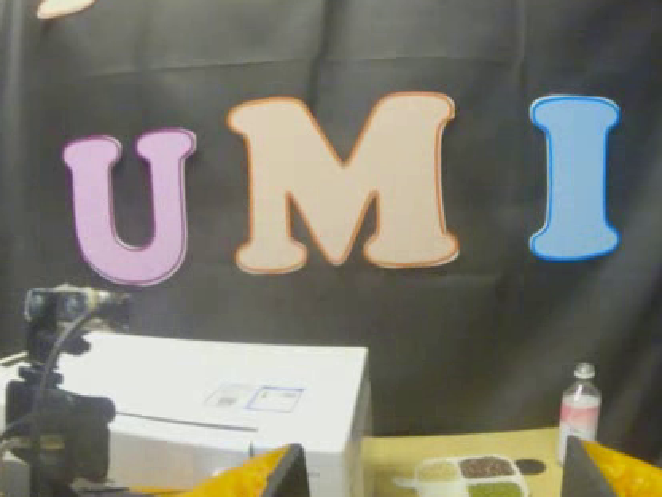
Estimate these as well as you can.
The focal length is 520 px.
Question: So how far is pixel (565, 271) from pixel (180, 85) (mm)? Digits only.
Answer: 785

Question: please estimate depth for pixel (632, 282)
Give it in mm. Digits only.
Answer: 797

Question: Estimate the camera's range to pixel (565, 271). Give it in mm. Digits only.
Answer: 836

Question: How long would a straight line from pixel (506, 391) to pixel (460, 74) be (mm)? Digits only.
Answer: 647

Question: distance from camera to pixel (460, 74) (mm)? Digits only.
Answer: 800

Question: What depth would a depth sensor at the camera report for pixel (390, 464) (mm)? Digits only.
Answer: 762

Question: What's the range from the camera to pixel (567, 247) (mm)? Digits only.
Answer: 818

